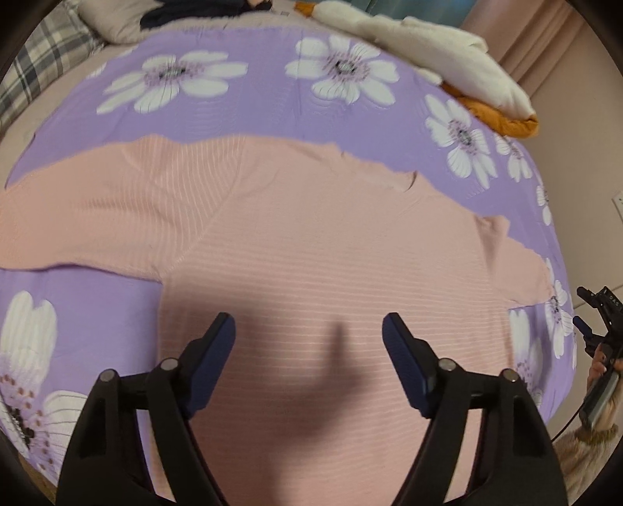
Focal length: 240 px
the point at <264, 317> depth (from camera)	0.153m.
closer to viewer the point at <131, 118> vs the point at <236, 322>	The point at <236, 322>.
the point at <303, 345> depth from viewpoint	0.152m.
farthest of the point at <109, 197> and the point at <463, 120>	The point at <463, 120>.
